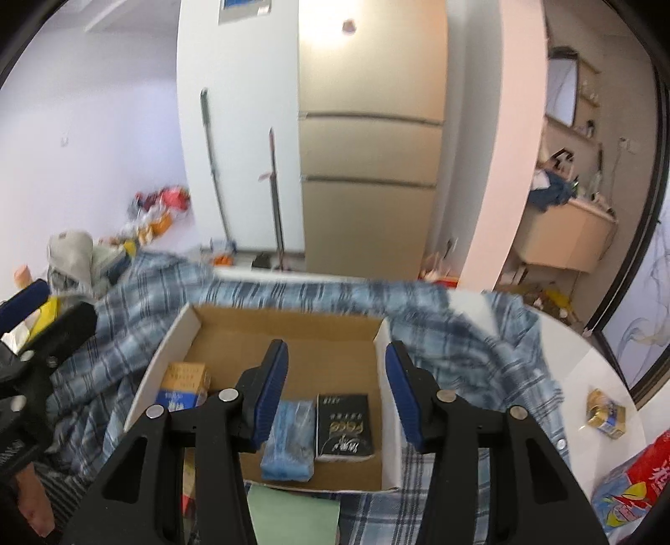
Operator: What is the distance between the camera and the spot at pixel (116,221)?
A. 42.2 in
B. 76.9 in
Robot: B
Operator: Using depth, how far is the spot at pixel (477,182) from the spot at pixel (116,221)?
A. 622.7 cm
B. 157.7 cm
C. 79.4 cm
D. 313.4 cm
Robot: D
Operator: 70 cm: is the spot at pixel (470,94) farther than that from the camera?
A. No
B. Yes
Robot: B
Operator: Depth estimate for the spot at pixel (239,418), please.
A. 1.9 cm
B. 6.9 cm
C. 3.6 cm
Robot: B
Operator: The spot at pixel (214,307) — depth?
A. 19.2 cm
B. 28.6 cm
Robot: B
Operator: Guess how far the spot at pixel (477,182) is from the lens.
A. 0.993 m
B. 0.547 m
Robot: A
